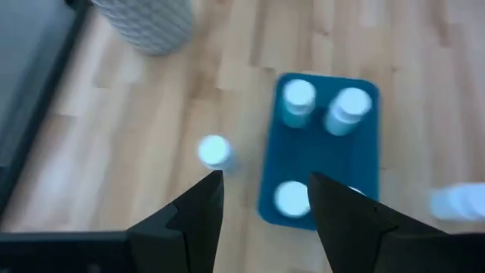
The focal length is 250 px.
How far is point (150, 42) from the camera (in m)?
0.38
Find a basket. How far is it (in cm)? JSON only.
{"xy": [322, 144], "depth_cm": 34.3}
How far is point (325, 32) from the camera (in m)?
0.41
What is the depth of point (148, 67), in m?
0.42
